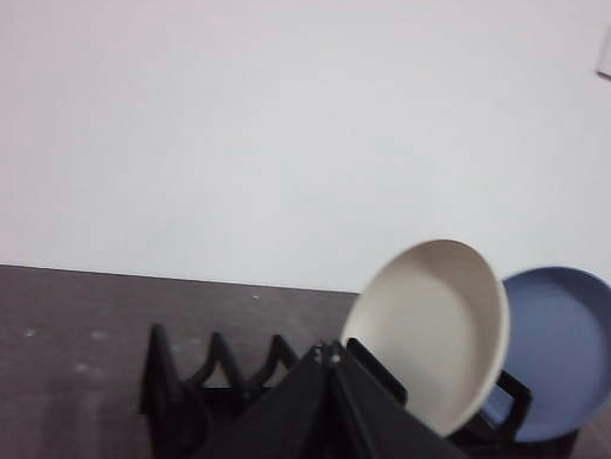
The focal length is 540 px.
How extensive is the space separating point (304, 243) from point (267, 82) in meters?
0.25

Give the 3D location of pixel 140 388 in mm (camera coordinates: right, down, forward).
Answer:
(-151, 146, 495)

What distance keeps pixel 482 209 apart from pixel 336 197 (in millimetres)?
289

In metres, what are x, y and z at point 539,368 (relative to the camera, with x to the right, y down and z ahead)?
(0.240, 0.142, 0.541)

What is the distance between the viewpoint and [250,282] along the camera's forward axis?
2.764ft

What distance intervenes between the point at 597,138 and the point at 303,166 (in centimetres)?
58.4

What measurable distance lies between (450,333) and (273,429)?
0.43 meters

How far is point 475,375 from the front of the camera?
1.413 ft

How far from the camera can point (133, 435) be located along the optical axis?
0.43m

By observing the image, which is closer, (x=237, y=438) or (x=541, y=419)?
(x=237, y=438)

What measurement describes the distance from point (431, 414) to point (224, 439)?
1.317ft

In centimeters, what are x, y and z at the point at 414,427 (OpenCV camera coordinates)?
(1.8, 3.3, 8.7)

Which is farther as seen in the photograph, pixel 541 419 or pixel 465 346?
pixel 541 419

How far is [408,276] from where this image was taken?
0.55m

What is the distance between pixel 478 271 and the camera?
473mm

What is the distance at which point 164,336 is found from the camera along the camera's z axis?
0.44m

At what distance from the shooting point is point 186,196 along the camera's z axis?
0.77 m

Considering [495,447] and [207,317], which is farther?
[207,317]

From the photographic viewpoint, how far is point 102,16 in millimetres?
677

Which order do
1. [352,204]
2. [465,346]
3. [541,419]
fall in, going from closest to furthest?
1. [465,346]
2. [541,419]
3. [352,204]

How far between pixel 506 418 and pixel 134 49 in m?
0.61

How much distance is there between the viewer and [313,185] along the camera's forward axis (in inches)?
32.72

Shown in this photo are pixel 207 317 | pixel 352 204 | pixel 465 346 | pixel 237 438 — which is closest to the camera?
pixel 237 438
